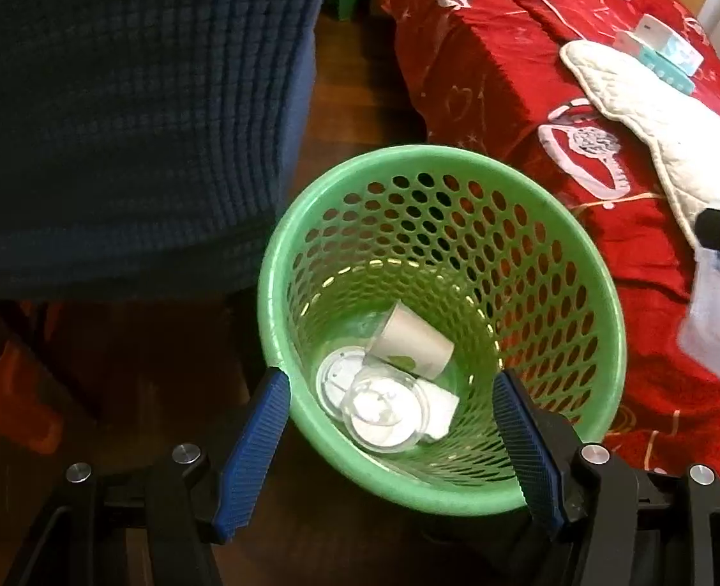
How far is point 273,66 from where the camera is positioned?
147 mm

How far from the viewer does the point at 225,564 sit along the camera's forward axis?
1.573 ft

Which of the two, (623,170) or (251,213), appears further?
(623,170)

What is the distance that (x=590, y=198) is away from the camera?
33.9 centimetres

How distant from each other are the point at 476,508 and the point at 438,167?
9.85 inches

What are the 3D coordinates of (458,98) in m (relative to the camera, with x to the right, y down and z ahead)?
(0.165, -0.333, 0.600)

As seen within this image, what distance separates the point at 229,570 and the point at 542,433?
614 mm

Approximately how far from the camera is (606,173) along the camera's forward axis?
344mm

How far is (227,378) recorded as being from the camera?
2.133ft

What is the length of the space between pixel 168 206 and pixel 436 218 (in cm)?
24.0

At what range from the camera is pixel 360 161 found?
0.27m

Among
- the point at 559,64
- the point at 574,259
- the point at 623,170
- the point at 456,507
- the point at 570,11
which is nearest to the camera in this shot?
the point at 456,507

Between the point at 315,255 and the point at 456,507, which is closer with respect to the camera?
the point at 456,507

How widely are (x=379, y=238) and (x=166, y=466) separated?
322 millimetres

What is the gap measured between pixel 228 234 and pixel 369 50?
1.31m

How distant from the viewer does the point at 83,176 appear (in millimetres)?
167

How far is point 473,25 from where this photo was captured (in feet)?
1.79

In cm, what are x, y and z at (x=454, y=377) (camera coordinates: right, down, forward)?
(11.3, 10.3, 45.9)

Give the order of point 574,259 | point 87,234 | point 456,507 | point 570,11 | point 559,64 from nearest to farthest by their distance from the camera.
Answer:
point 456,507 → point 87,234 → point 574,259 → point 559,64 → point 570,11

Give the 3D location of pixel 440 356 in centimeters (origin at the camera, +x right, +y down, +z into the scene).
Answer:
(8.8, 7.1, 42.6)

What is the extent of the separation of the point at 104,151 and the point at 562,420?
218 millimetres

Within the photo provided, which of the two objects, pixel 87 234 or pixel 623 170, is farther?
pixel 623 170

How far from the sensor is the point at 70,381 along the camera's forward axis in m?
0.44
